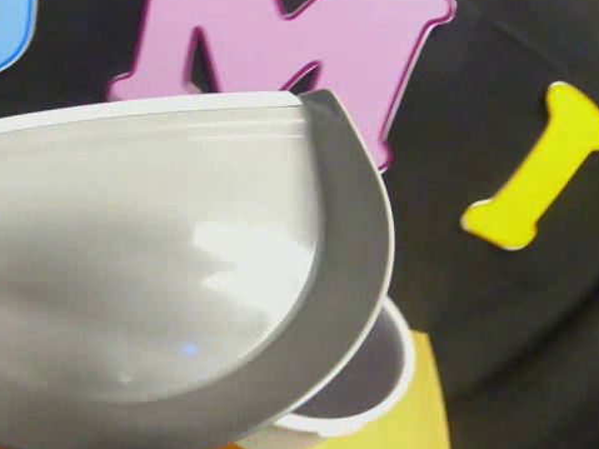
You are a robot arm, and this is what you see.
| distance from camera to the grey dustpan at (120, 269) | 14.5 cm |
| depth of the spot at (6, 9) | 31.9 cm |
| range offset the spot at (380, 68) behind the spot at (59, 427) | 32.5 cm |
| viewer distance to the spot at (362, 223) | 15.9 cm |
